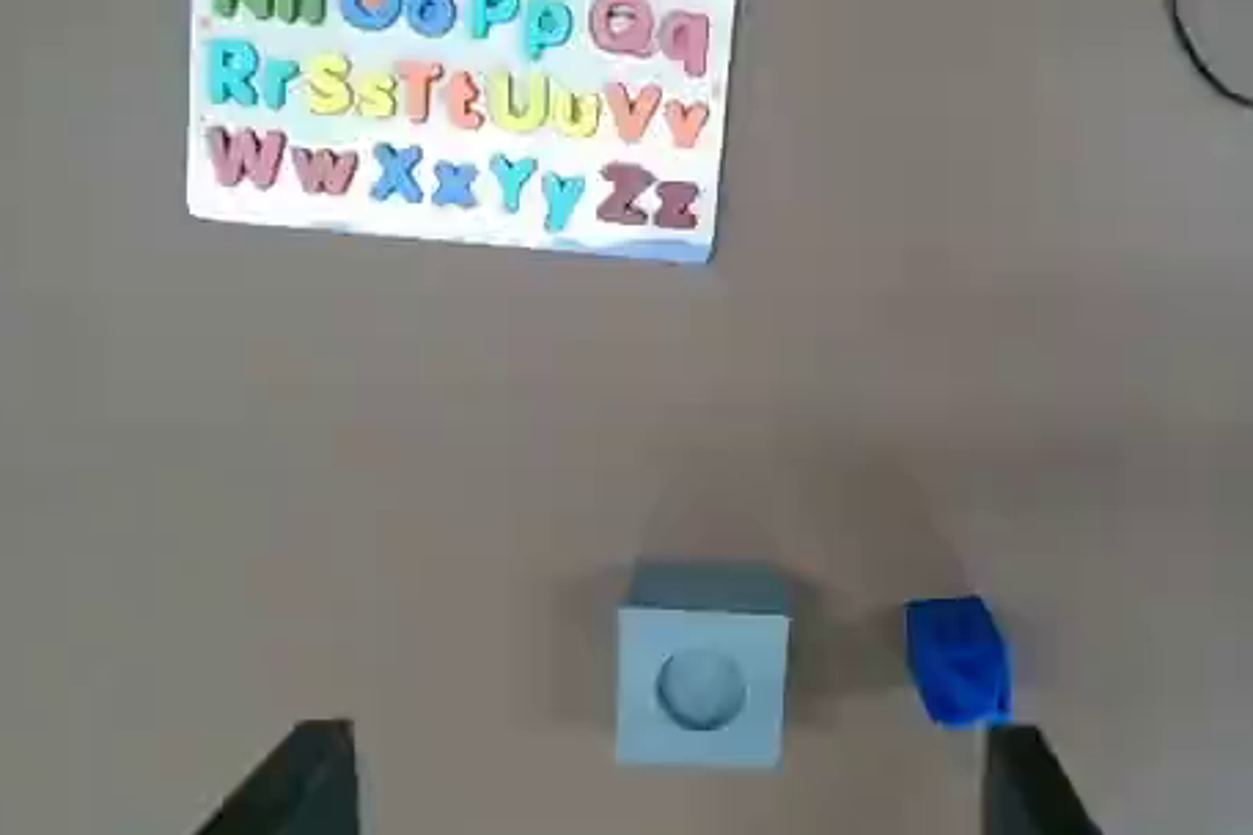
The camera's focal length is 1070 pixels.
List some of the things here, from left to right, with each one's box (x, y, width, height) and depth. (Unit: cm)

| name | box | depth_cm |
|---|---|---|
| light blue cube | [618, 563, 173, 206] | 57.6 |
| dark blue block | [907, 596, 104, 132] | 58.5 |

